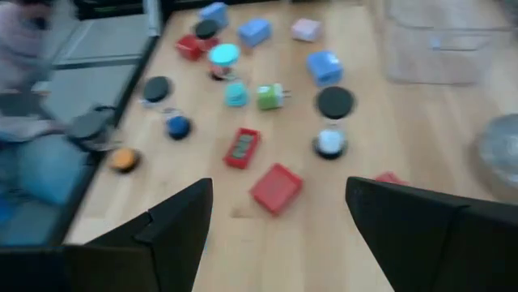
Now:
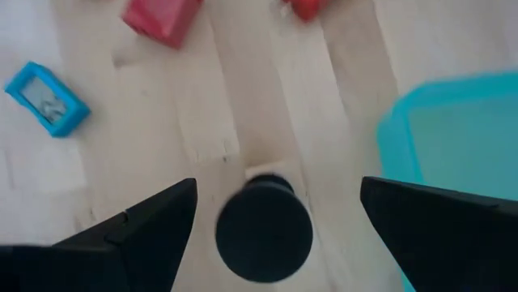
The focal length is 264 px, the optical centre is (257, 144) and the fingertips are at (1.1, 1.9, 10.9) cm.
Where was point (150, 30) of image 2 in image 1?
[266, 203]
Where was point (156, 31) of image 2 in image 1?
[269, 204]
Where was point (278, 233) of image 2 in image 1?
out of view
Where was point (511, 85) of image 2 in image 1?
out of view
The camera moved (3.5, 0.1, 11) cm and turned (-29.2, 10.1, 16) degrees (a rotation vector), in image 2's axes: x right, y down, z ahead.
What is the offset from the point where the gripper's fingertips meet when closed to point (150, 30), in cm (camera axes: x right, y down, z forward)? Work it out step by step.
In image 1: (266, 203)
Lens distortion: small
Corrected for the turn = (266, 203) rotated by (29.2, -10.1, -16) degrees = (215, 69)
Shift in x = 215 - 150 = 65 px
Pixels from centre = 215 - 257 = -42 px
Depth = (focal length · move right - pixels from centre · move ahead) / shift = (264 · 3.5 - (-42) · 11) / 65 = (924 - (-462)) / 65 = 1386 / 65 = 21.3 cm
Right of the camera = (x - centre x) · depth / focal length = (150 - 257) · 21.3 / 264 = -8.6 cm
Down from the camera = (y - centre y) · depth / focal length = (30 - 144) · 21.3 / 264 = -9.2 cm
From the fingertips = (right, down, depth) - fingertips = (-8.6, -9.2, 21.3) - (1.1, 1.9, 10.9) = (-9.7, -11.1, 10.4) cm
Is that point where the fingertips would close? no
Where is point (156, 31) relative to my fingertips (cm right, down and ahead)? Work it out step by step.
In image 1: (269, 204)
Lens distortion: small
Corrected for the turn = (269, 204) rotated by (29.2, -10.1, -16) degrees = (219, 69)
Shift in x = 219 - 156 = 63 px
Pixels from centre = 219 - 257 = -38 px
Depth = (focal length · move right - pixels from centre · move ahead) / shift = (264 · 3.5 - (-38) · 11) / 63 = (924 - (-418)) / 63 = 1342 / 63 = 21.3 cm
Right of the camera ≈ -8.3 cm
Down from the camera ≈ -9.2 cm
From the fingertips = (right, down, depth) - fingertips = (-8.3, -9.2, 21.3) - (1.1, 1.9, 10.9) = (-9.4, -11.1, 10.4) cm
Is that point where the fingertips would close? no
